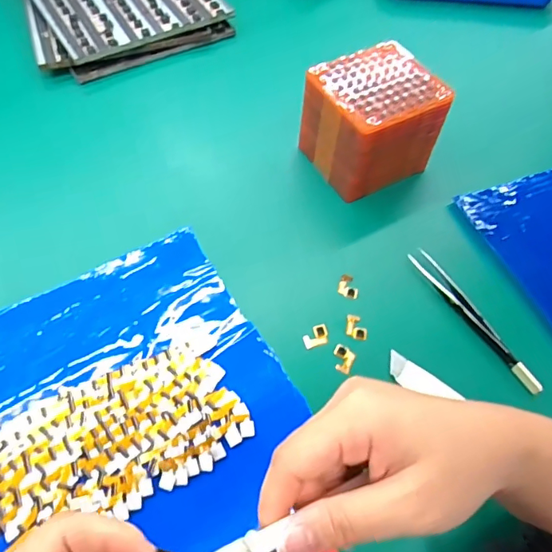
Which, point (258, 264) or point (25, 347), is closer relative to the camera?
point (25, 347)

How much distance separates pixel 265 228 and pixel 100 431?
0.199 metres

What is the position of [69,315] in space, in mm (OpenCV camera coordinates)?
(-152, 29, 354)

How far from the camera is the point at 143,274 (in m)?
0.371

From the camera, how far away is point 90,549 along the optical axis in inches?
6.75

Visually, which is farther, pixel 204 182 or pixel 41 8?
pixel 41 8

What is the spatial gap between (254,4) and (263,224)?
0.333m

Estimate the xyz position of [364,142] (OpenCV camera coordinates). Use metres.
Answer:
(0.066, -0.099, 0.359)

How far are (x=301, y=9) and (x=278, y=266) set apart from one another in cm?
36.0

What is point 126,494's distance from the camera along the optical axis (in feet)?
0.933

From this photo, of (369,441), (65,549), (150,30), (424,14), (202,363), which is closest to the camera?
(65,549)

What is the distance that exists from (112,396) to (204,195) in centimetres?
19.2

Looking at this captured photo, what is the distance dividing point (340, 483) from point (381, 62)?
323 mm

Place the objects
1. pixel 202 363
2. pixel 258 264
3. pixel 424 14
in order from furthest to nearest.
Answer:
pixel 424 14 → pixel 258 264 → pixel 202 363

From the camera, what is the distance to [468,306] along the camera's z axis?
13.72 inches

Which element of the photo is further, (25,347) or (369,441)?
(25,347)

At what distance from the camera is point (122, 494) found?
284mm

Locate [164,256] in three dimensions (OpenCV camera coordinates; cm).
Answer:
(-8.7, -1.5, 37.9)

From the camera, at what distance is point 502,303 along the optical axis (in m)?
0.361

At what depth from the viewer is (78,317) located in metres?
0.353

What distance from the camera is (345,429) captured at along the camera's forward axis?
19.7 centimetres

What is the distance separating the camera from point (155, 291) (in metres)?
0.362

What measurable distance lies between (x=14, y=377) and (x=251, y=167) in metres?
0.254
